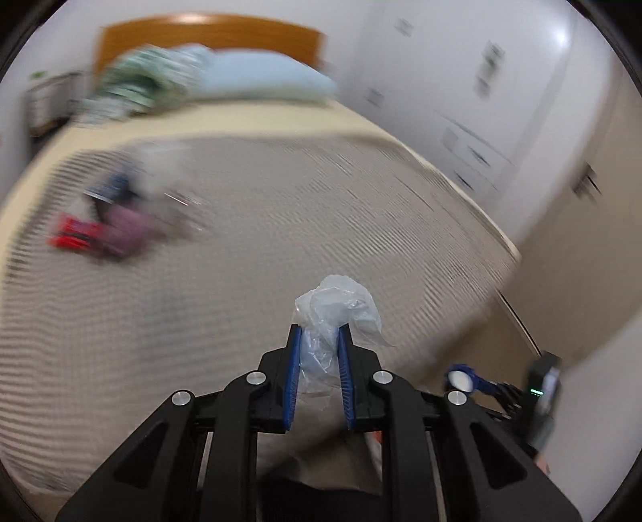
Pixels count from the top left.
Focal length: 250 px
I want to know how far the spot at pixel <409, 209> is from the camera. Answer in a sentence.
By my estimate, the spot at pixel <409, 209> is 629 millimetres from the camera.
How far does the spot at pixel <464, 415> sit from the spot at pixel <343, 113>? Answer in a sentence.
Taking depth into account, the spot at pixel <343, 113> and the spot at pixel <464, 415> are 1601 millimetres apart.
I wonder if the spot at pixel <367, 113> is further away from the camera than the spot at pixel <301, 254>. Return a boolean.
True
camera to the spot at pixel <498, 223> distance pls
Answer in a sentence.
The spot at pixel <498, 223> sits 1218 millimetres from the camera.
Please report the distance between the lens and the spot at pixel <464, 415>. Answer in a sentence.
The spot at pixel <464, 415> lies at roughly 56 millimetres from the camera.
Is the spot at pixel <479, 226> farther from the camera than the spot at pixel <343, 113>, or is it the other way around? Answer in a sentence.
Depth comparison of the spot at pixel <479, 226> and the spot at pixel <343, 113>: the farther is the spot at pixel <343, 113>.
